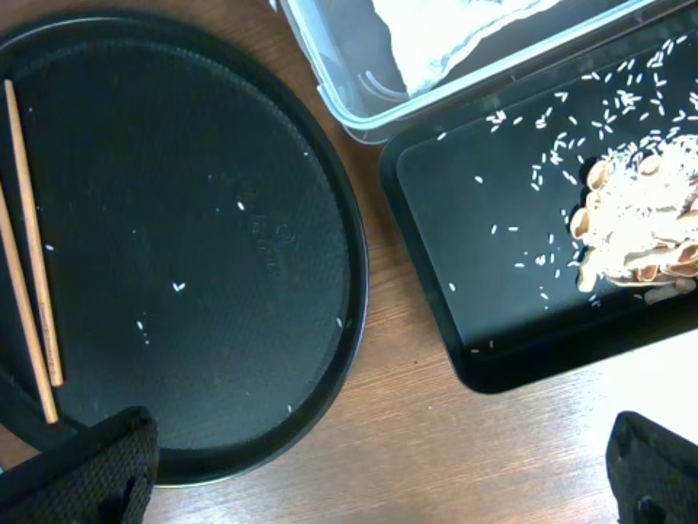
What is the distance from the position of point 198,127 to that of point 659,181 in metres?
0.33

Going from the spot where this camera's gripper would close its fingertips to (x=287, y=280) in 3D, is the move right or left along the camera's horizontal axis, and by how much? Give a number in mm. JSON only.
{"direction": "left", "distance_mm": 52}

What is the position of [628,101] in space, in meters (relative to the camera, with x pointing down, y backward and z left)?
(-0.107, -0.301, -0.187)

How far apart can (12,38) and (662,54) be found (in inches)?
17.47

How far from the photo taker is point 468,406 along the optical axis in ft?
1.20

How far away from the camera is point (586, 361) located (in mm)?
305

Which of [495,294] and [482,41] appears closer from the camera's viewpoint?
[482,41]

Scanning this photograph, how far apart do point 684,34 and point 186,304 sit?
15.70 inches

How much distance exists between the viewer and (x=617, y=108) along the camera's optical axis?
303 millimetres

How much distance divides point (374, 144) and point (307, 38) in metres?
0.11

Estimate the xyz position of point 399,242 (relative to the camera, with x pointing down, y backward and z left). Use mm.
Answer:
(-14, -348, -38)

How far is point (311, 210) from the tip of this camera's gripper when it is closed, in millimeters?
265

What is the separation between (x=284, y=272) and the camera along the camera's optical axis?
360 mm

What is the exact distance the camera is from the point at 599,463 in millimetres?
359

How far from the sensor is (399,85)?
316 mm

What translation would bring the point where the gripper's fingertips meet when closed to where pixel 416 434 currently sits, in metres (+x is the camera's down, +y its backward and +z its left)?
(0.105, -0.283, -0.049)

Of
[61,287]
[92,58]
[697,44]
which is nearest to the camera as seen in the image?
[697,44]

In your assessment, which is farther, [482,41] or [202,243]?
[202,243]

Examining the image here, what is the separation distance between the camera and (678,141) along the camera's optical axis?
0.30 m

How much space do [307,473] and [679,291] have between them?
32.2 centimetres

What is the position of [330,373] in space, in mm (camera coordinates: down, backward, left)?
(85, -362, 13)

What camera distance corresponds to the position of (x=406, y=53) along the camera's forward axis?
12.11 inches

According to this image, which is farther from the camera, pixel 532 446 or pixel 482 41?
pixel 532 446

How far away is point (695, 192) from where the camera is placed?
0.30 m

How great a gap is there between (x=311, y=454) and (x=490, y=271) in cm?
21.2

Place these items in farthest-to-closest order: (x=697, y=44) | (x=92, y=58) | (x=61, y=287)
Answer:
1. (x=61, y=287)
2. (x=92, y=58)
3. (x=697, y=44)

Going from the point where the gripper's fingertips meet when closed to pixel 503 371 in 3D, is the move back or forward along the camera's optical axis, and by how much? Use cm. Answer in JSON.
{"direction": "forward", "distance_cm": 24.1}
